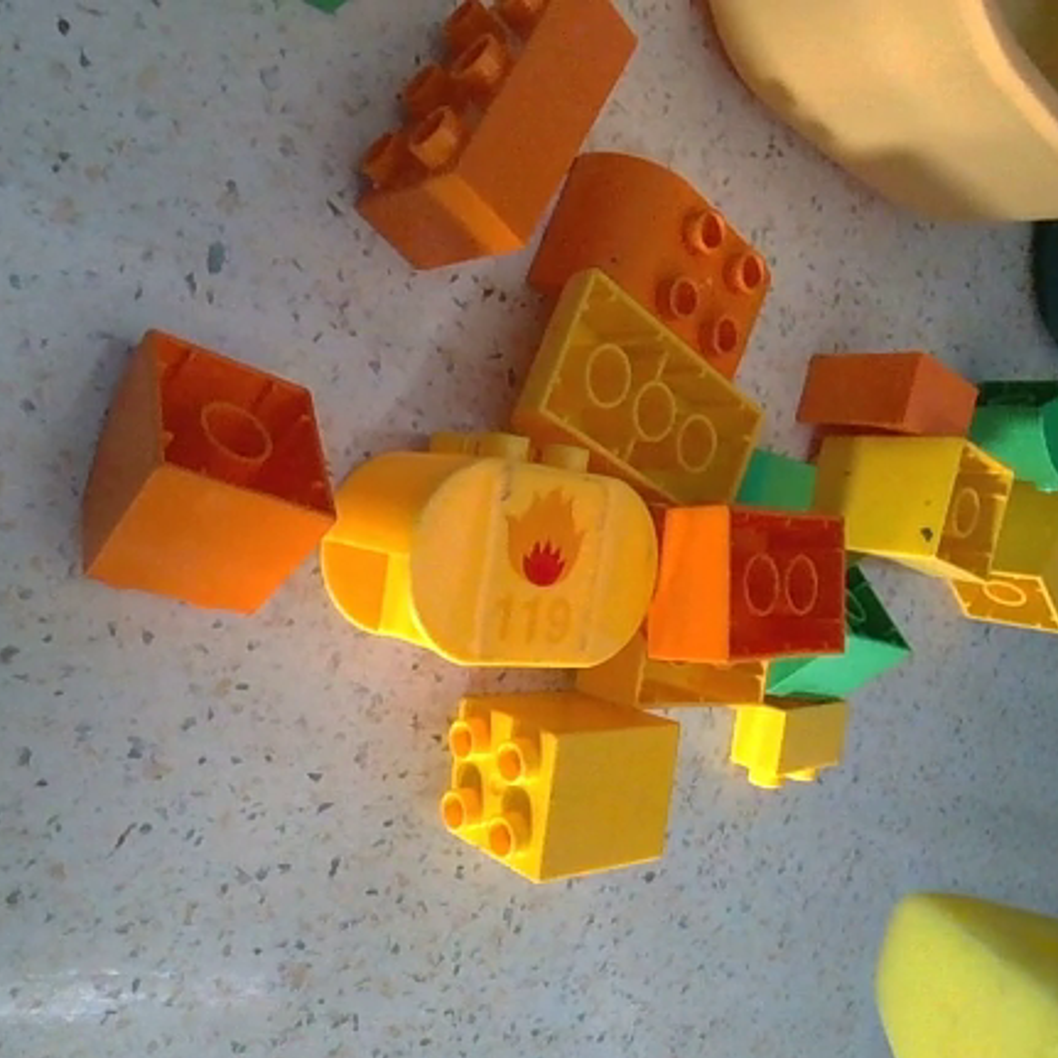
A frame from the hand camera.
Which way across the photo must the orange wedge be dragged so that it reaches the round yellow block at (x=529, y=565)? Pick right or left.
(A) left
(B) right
(B) right
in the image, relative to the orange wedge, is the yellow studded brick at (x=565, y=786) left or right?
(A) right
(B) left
(A) right
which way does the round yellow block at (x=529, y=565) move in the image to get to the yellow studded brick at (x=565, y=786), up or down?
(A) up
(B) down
(B) down
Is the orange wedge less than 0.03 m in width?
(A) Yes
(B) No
(B) No
